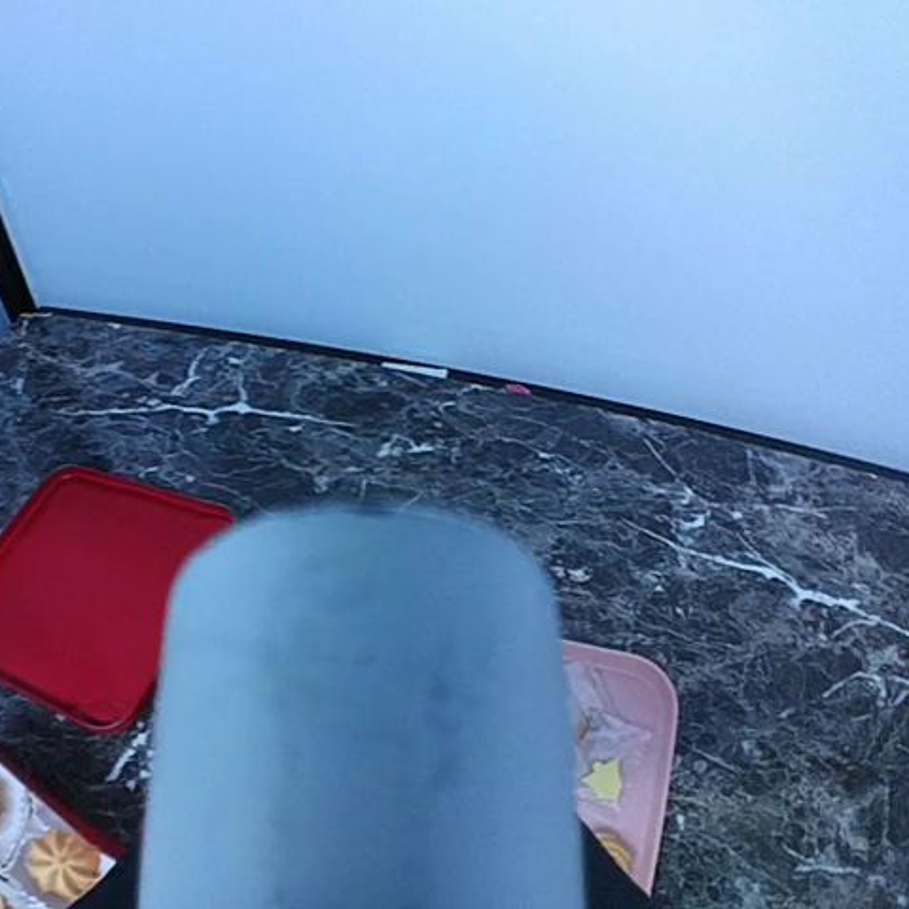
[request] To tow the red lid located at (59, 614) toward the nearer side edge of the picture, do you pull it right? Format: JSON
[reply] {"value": "no"}
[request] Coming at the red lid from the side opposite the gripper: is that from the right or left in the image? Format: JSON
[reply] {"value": "left"}
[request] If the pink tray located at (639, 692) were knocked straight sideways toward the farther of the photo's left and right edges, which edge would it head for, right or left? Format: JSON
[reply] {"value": "left"}
